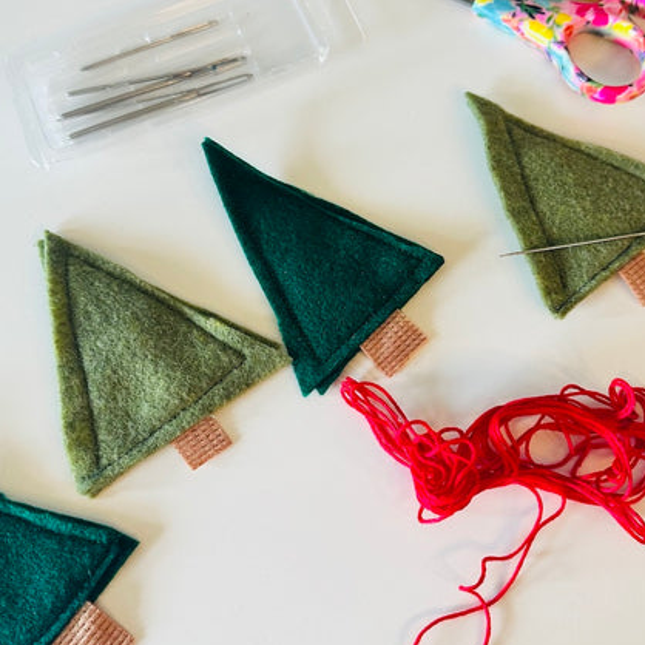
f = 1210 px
the needle inside case at (151, 85) overall length:
72mm.
width of the felt craft piece at (138, 361) in scene:
83mm.
sensor-to-sewing needle at (582, 243) distance:
443mm.
